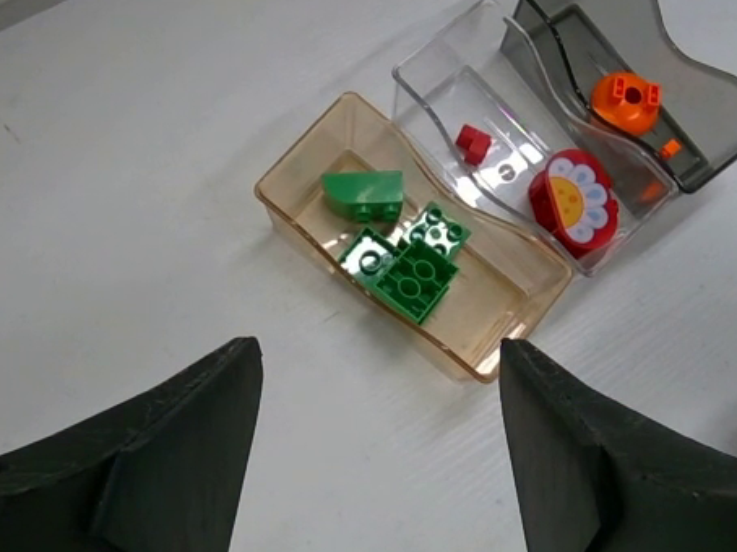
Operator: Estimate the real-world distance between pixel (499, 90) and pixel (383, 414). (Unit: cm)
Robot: around 23.0 centimetres
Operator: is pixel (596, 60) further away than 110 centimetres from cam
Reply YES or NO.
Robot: NO
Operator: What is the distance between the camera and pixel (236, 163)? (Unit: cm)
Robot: around 40.8 centimetres
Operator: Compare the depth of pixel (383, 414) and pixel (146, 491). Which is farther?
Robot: pixel (383, 414)
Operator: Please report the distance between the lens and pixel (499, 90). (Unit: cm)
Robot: around 43.0 centimetres
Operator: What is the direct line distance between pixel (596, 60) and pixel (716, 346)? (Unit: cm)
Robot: around 21.1 centimetres
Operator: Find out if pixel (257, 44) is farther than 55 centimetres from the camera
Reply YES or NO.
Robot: NO
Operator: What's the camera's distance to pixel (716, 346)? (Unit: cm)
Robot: around 39.6 centimetres
